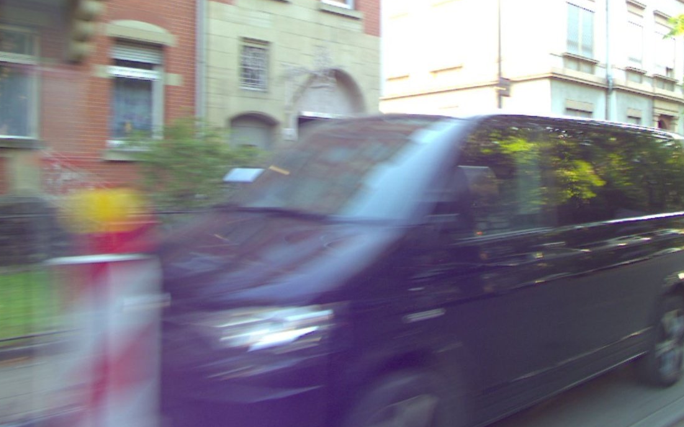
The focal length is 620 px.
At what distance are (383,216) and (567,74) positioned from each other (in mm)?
20895

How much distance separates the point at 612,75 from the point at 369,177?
23628mm

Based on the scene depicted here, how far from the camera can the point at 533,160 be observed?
355 cm

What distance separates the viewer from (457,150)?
3.05m

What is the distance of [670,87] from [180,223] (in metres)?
28.4

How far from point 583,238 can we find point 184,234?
2.27 metres

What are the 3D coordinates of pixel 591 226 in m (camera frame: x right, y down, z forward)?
(1.48, 0.07, 3.69)

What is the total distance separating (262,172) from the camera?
3773 mm

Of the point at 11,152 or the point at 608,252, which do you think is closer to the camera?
the point at 608,252

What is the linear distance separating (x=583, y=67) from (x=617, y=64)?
7.37ft

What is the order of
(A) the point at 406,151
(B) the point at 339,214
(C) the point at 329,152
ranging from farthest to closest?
(C) the point at 329,152, (A) the point at 406,151, (B) the point at 339,214

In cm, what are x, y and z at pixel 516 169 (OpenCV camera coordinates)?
(106, -26, 374)

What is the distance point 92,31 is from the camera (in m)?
10.7

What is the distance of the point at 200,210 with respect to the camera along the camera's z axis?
3965 mm

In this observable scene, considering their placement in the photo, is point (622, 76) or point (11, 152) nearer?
point (11, 152)

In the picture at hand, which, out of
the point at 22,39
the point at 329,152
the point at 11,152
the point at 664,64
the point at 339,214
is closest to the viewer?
the point at 339,214

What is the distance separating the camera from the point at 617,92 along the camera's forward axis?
23868 mm

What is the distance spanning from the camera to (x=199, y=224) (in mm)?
3256

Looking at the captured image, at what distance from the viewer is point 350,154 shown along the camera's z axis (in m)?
3.41

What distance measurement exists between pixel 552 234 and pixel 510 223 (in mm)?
230

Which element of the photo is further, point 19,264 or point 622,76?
point 622,76

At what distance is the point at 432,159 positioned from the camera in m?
3.03

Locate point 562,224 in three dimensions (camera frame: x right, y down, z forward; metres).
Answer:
(1.29, 0.06, 3.65)
